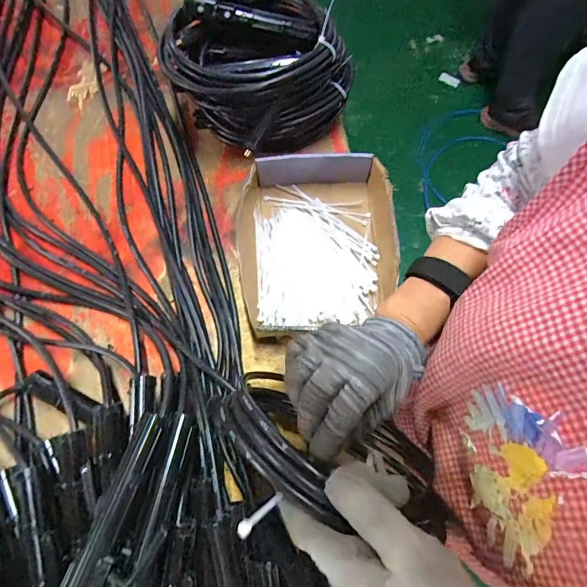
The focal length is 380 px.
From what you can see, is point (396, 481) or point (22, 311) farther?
point (22, 311)

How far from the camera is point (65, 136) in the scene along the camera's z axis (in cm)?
60.6

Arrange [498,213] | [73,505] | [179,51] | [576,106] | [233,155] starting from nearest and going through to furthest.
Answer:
[576,106]
[498,213]
[73,505]
[179,51]
[233,155]

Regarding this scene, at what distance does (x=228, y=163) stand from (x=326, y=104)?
0.562ft

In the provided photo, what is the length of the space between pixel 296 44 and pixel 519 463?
567 mm

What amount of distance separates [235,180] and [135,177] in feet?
0.486

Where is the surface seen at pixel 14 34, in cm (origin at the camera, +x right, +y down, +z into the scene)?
(-47.6, -44.3, 64.8)

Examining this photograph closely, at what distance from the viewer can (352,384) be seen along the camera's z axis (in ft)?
0.859

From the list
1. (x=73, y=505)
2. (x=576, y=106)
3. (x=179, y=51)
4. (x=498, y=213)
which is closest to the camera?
(x=576, y=106)

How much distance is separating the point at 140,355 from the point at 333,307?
0.251 m

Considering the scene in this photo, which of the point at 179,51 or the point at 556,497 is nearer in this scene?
the point at 556,497

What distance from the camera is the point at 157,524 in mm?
372

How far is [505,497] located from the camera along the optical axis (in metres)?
0.235

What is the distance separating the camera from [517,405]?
0.226 metres

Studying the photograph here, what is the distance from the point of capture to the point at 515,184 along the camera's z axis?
31.3cm

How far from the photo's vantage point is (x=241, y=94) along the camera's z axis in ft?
1.585

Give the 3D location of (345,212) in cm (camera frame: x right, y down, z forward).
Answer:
(7.6, -11.9, 55.2)

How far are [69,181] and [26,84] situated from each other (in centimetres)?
21.2

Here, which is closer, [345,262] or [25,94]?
[345,262]

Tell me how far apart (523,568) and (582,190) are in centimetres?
21.7

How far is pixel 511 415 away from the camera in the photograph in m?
0.230

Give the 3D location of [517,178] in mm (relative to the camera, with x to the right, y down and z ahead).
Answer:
(187, -96, 311)

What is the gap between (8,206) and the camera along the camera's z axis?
0.578 meters
